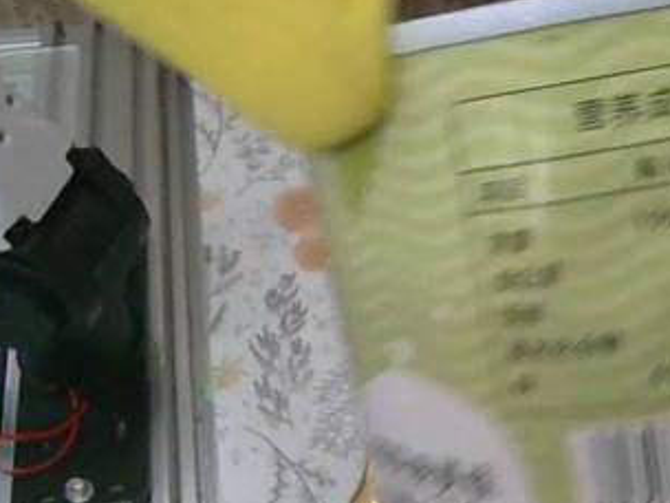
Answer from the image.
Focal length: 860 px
Q: I want to know how far pixel (582, 274) is from the camera. Answer in cm.
A: 7.9 cm
Q: What's the as-the-crow-flies distance from pixel (76, 124) to pixel (446, 482), in cm?
A: 61.6 cm
Q: how much behind pixel (309, 95) is pixel (223, 459)
Answer in cm.
A: 41.2 cm
Q: For this image, determine the depth of pixel (446, 482). Answer in cm.
A: 9.2 cm
Q: pixel (76, 124) vs pixel (142, 431), which is further away
A: Pixel (76, 124)
Q: Tell me the distance from the camera to pixel (14, 25). Answer in cm.
A: 73.2 cm
Q: How much distance lies between pixel (582, 274) and pixel (14, 25), point to point, in cm?
A: 73.0 cm
